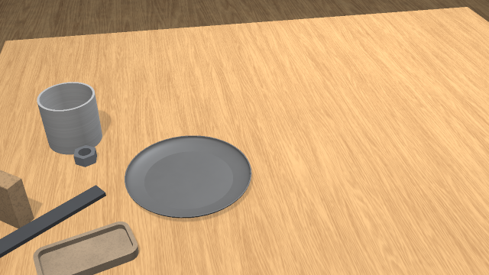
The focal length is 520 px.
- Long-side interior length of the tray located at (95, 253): 11.4 cm
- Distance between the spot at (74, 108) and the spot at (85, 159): 8.1 cm
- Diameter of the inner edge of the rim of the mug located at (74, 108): 8.3 cm
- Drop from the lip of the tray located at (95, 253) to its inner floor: 0.8 cm
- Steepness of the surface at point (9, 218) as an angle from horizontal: 90 deg
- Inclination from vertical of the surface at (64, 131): 1 deg
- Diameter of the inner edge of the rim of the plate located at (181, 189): 19.0 cm
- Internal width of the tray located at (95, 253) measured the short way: 5.2 cm
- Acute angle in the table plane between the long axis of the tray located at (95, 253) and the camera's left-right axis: 27 deg
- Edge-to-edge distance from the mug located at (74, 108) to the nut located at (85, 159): 0.6 cm
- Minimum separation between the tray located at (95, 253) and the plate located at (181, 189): 3.5 cm
